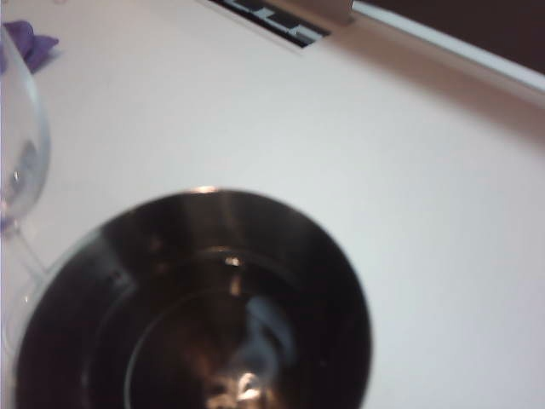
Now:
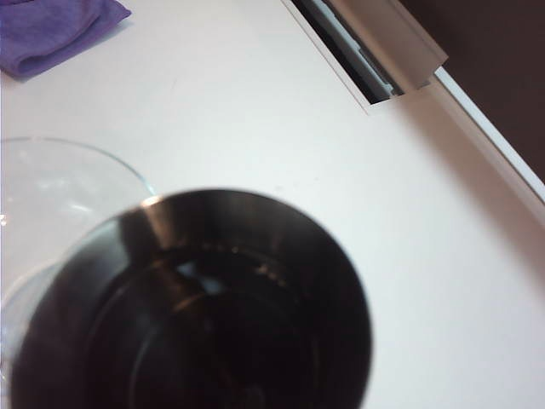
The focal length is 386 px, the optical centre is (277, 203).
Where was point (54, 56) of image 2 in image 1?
out of view
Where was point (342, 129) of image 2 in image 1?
[278, 72]
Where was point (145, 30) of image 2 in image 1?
[76, 53]
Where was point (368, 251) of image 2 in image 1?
[329, 155]
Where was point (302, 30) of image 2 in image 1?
[221, 15]
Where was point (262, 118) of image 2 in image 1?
[197, 84]
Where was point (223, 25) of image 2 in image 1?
[147, 31]
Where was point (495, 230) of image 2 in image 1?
[458, 107]
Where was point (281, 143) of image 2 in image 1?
[220, 97]
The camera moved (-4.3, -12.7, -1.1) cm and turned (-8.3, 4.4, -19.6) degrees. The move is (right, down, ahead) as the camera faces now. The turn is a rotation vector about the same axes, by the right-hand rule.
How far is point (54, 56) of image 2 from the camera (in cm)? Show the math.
Match in image 1: out of view, so can't triangulate
Estimated depth ≈ 35.4 cm
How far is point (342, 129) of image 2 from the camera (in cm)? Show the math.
Match in image 1: (278, 72)
Lens distortion: small
Corrected for the turn = (278, 72) rotated by (8.3, -4.4, 19.6) degrees = (304, 11)
Shift in y = 11 - 129 = -118 px
Pixels from centre = 11 - 203 = -192 px
Depth = (focal length · move down - pixels from centre · move ahead) / shift = (386 · (-12.7) - (-192) · (-1.1)) / (-118) = (-4902.2 - 211.2) / (-118) = -5113.4 / (-118) = 43.3 cm
